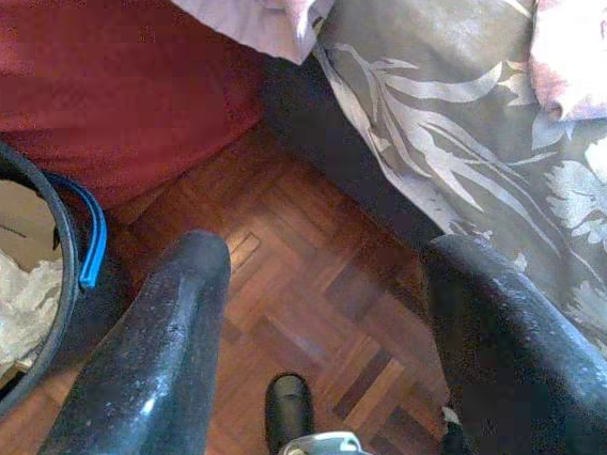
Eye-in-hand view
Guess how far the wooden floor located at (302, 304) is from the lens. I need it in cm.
67.2 centimetres
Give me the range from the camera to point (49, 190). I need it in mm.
385 millimetres
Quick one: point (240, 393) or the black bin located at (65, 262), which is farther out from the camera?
point (240, 393)
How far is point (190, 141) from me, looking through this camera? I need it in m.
0.594 metres
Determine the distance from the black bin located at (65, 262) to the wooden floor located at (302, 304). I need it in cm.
37.3 centimetres
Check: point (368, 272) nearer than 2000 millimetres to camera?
yes
